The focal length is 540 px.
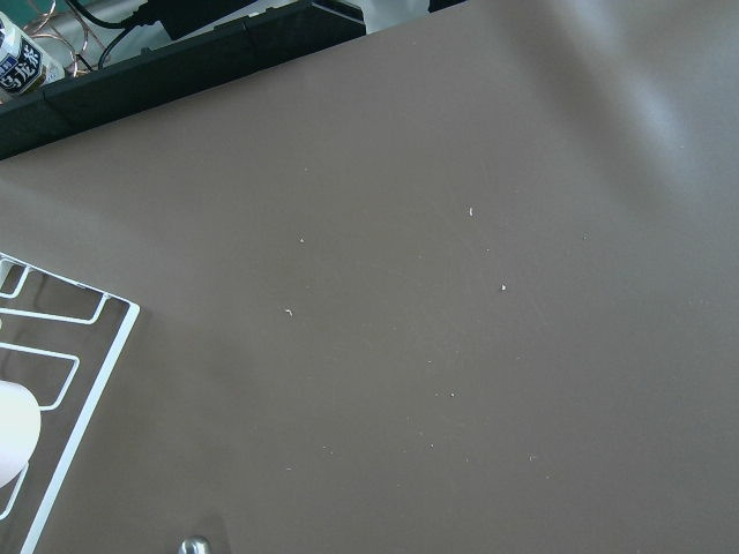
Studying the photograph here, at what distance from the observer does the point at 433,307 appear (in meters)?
0.439

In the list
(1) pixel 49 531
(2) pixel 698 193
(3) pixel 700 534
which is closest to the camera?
(3) pixel 700 534

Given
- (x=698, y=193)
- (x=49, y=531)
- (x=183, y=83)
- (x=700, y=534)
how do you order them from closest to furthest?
(x=700, y=534) < (x=49, y=531) < (x=698, y=193) < (x=183, y=83)

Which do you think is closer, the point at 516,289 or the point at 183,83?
the point at 516,289

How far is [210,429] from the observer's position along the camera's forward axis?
424 mm

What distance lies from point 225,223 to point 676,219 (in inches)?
14.98

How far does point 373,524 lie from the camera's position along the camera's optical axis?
399 millimetres

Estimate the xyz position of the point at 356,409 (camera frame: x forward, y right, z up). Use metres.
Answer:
(0.421, -0.011, -0.101)

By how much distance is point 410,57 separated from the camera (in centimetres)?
50.1

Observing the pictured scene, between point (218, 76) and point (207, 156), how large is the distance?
7.8 centimetres

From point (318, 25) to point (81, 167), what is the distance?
252 millimetres

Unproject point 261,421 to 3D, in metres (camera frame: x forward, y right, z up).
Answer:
(0.423, -0.086, -0.112)

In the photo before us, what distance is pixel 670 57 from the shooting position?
48.5 cm

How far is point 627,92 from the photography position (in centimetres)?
47.8

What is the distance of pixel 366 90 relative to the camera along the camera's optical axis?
495 mm

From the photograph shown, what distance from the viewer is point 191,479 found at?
0.415 m

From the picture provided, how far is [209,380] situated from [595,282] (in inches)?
12.69

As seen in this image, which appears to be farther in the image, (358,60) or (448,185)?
(358,60)

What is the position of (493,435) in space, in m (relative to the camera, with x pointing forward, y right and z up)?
(0.410, 0.094, -0.119)

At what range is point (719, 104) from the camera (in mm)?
470

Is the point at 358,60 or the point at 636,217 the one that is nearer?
the point at 636,217

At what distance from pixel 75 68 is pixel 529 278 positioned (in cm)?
45.8

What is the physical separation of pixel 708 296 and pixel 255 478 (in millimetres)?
384
